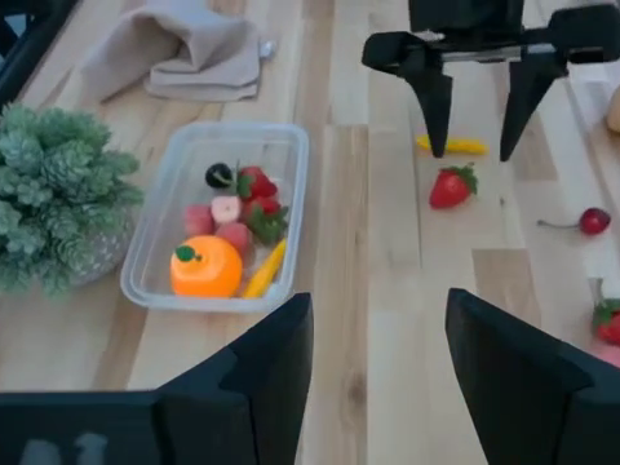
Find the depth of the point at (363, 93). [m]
Around 0.459 m.
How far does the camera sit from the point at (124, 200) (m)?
0.316 m.
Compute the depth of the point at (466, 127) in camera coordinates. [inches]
Roughly 16.5 in from the viewpoint.
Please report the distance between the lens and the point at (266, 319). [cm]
Around 8.9 cm.
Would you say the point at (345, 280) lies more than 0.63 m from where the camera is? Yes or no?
no
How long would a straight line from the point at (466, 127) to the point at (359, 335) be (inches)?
9.7 in or so.
